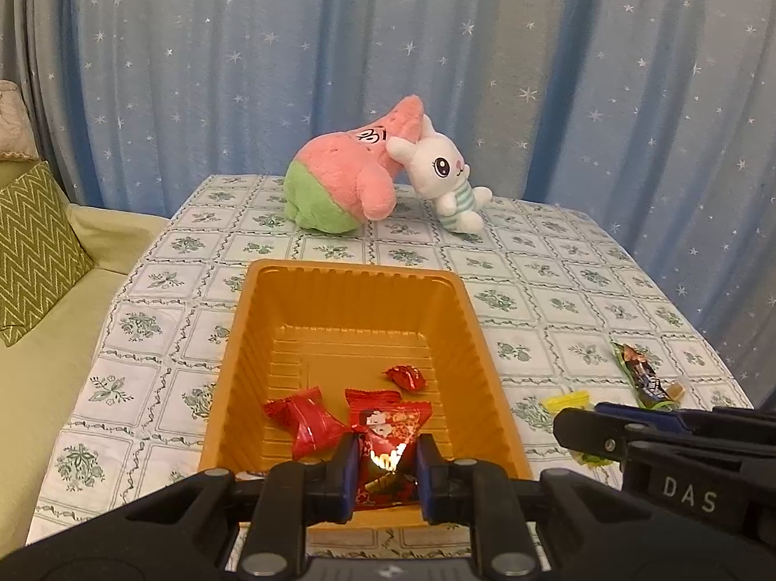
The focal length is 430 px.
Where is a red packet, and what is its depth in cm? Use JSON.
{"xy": [301, 412], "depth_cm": 31.9}
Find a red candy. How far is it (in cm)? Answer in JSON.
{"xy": [405, 376], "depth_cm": 38.7}
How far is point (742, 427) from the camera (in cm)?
13.3
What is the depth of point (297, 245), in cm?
56.3
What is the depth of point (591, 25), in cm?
62.6
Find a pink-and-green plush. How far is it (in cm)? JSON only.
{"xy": [339, 181], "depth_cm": 52.9}
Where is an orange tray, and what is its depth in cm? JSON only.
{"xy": [323, 325], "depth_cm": 44.2}
